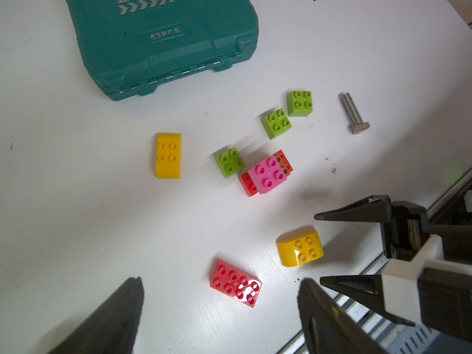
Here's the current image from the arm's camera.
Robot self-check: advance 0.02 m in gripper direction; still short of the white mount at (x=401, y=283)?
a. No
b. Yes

b

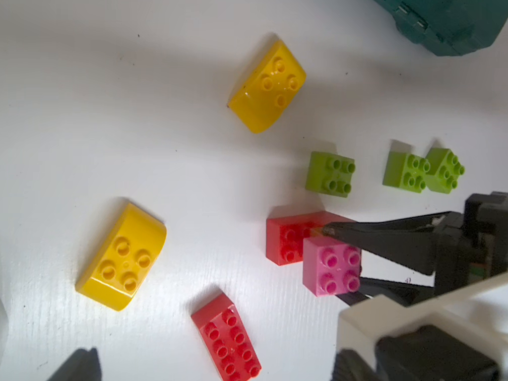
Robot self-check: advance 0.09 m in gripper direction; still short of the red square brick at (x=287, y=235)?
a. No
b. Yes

b

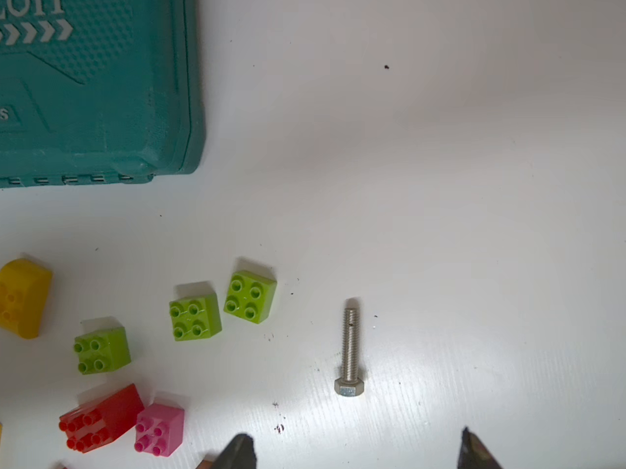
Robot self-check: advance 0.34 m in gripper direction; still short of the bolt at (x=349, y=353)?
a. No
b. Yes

a

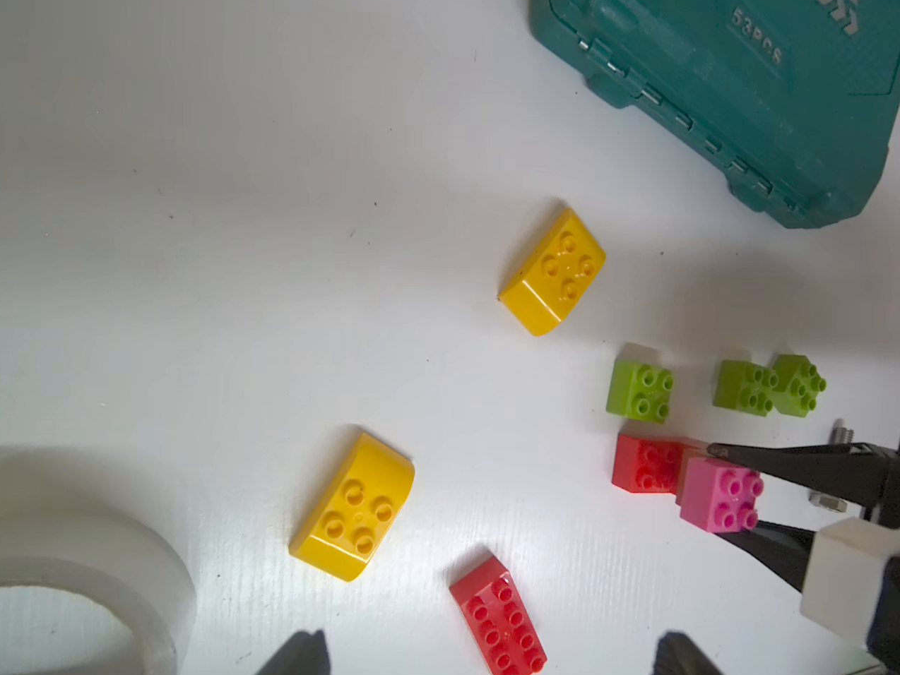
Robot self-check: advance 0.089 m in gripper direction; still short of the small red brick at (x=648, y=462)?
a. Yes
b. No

a

